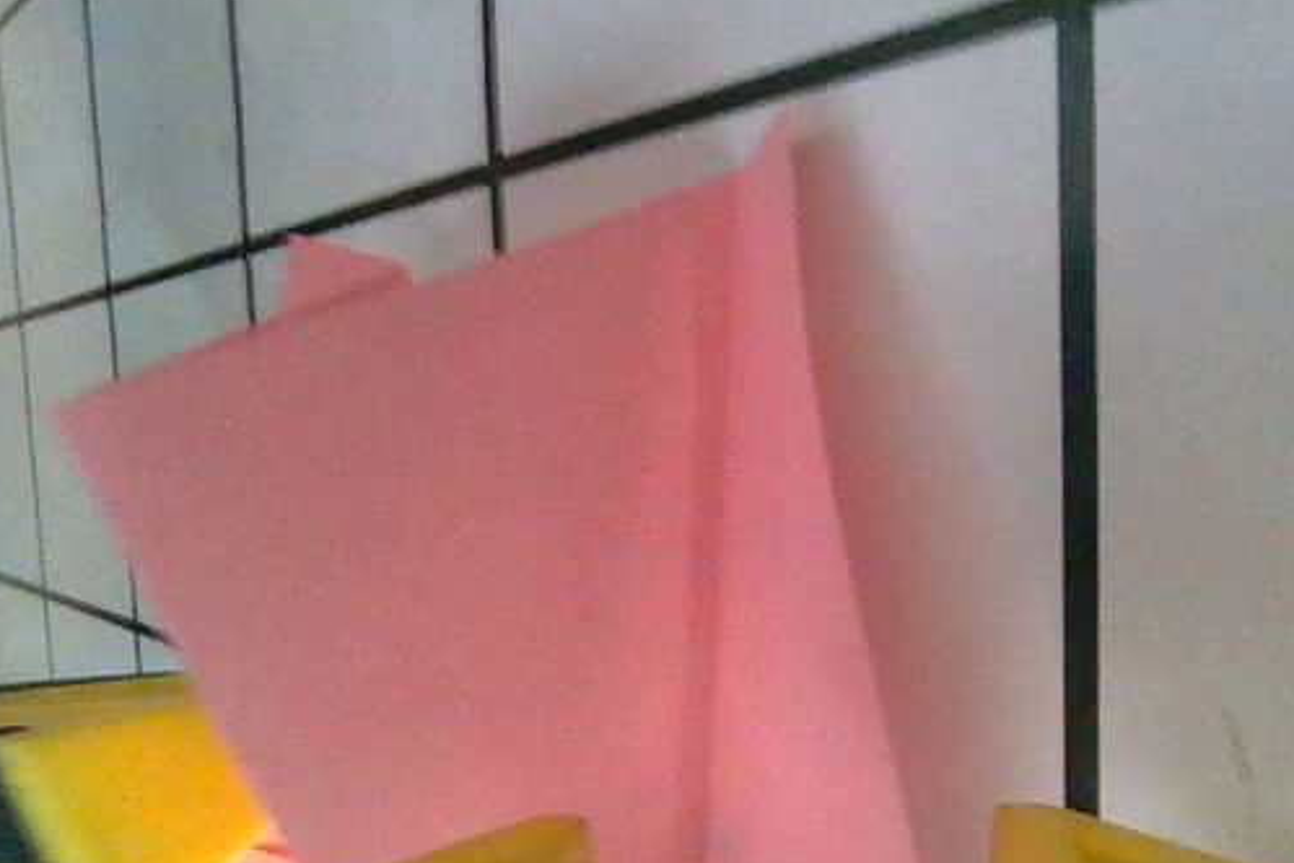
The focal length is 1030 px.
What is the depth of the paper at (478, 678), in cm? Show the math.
Real size ≈ 7.2 cm
Edge pixels: (224, 726), (856, 609)
Size in the image = √((856 - 224)² + (726 - 609)²) = 643 px
Distance = focal length × real size / size in the image = 1030 × 7.2 / 643 = 11.5 cm
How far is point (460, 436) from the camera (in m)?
0.118
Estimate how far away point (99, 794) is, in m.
0.137
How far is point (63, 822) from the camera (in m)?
0.134
